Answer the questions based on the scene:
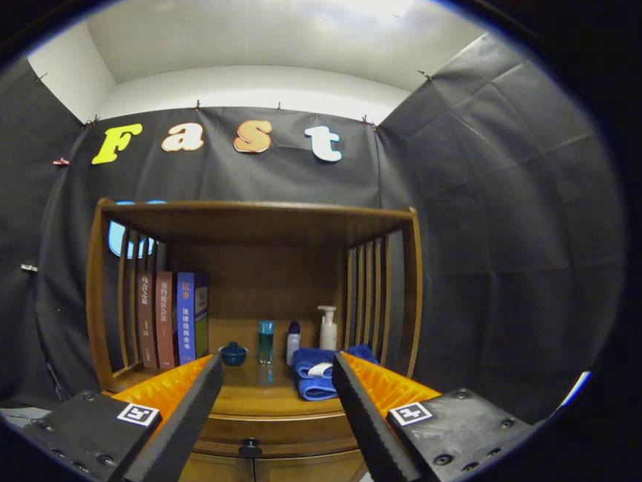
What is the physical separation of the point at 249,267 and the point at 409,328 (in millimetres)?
463

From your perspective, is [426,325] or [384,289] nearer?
[384,289]

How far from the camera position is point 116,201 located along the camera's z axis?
32.91 inches

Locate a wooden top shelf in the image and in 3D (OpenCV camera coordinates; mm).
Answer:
(258, 218), at (-102, -43, 387)

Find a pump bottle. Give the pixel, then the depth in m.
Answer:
(328, 326), 0.572 m

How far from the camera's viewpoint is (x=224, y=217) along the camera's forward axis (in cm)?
37.2

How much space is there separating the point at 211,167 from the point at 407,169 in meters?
0.975

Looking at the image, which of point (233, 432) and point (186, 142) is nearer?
point (233, 432)

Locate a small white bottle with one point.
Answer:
[292, 342]

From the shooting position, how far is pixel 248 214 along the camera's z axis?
1.182ft

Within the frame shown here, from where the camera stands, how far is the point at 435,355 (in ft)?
2.604

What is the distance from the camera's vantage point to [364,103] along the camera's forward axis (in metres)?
1.535

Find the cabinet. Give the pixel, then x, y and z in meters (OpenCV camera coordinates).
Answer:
(252,328), at (-0.185, 0.278, 0.612)

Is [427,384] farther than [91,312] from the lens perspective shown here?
Yes

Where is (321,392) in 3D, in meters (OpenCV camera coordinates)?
(0.014, 0.307, 0.353)

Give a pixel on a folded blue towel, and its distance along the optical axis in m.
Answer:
(315,372), 0.370 m

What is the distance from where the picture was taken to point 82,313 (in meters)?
0.657

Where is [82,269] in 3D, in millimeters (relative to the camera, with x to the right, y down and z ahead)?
(-1091, 131, 703)

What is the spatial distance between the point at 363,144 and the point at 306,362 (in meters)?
1.322

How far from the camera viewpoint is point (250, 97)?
1.276 meters

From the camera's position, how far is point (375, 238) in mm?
543

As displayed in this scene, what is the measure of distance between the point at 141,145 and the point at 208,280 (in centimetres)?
102.2

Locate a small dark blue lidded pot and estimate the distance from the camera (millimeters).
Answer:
[233, 353], 485 millimeters
